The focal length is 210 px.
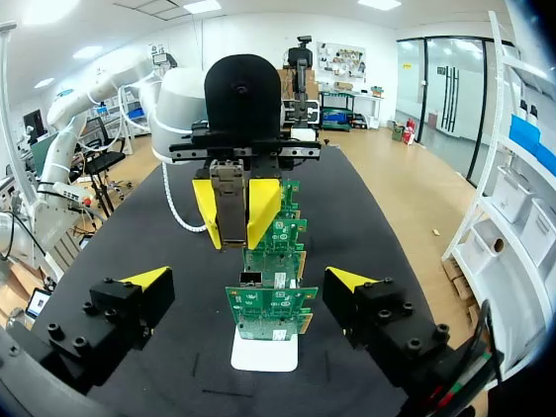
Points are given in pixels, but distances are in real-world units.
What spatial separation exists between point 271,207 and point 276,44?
4.21 m

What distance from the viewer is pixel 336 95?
11.157ft

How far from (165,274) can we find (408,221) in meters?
1.89

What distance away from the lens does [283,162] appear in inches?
7.32

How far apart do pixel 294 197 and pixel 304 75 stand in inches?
84.74

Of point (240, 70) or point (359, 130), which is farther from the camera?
point (359, 130)

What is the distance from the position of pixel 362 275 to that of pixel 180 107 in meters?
0.39

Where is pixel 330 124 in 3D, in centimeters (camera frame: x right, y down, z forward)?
(100.4, -153.6, 354.4)

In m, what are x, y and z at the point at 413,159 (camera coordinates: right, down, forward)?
(2.109, -0.711, 2.676)

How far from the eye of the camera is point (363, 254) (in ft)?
1.15

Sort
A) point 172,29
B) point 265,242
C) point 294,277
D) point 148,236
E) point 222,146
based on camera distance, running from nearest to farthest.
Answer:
1. point 222,146
2. point 265,242
3. point 294,277
4. point 148,236
5. point 172,29

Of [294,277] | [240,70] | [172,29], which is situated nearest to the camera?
[240,70]

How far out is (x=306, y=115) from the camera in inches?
95.31

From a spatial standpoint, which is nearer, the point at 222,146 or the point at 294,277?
the point at 222,146

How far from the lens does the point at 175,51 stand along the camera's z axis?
291.6cm

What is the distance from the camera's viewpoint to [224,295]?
0.28 m

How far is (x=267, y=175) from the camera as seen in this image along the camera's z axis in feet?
0.47

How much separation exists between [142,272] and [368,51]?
4.83m

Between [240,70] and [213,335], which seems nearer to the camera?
[240,70]

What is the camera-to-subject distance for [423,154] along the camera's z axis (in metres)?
2.90

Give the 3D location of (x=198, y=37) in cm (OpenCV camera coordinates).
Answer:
(-144.7, -333.1, 280.0)

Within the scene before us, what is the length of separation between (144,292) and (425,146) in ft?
15.04

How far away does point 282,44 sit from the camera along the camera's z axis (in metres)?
3.04
